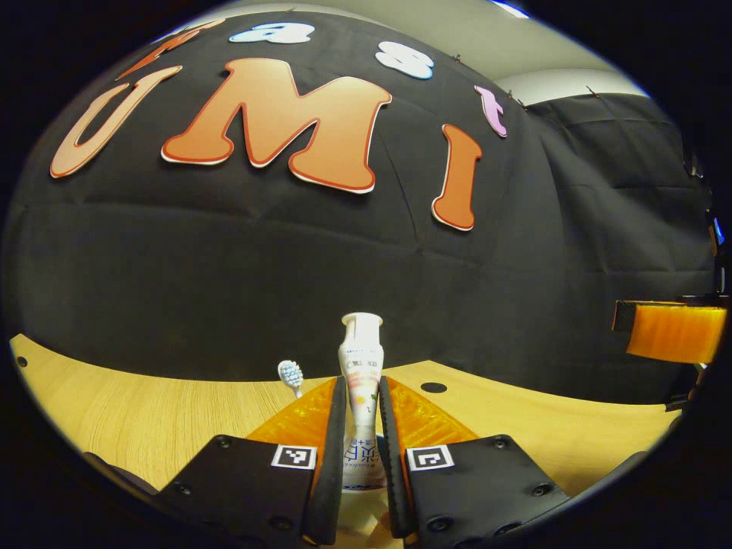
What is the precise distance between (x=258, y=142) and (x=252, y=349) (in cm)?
39.2

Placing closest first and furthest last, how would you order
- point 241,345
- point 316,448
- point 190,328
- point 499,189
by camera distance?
point 316,448 → point 190,328 → point 241,345 → point 499,189

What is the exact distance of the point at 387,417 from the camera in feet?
0.30

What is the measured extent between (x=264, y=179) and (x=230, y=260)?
15.5cm

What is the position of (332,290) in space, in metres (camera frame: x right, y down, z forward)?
(-0.059, 0.033, 0.430)

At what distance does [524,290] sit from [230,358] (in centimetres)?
90.2

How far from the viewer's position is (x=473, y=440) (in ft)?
0.20

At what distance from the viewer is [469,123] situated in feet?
1.89

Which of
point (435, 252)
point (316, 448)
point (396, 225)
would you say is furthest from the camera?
point (435, 252)

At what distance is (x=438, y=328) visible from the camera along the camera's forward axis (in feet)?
1.94

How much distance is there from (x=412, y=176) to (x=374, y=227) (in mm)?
167

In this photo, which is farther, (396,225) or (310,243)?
(396,225)

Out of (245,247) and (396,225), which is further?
(396,225)

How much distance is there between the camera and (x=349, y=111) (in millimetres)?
389

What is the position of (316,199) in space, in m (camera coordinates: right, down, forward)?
(-0.085, -0.146, 0.392)

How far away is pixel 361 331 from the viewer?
146 millimetres

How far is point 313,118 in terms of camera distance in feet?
1.17

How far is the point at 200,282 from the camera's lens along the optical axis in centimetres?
30.8

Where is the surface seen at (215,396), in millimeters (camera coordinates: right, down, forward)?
(-247, 225, 295)

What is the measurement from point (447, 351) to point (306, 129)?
69.2 cm

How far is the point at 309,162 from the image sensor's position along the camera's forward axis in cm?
37.3

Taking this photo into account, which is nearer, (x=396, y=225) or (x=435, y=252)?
(x=396, y=225)

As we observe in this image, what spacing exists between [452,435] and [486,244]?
2.264 ft
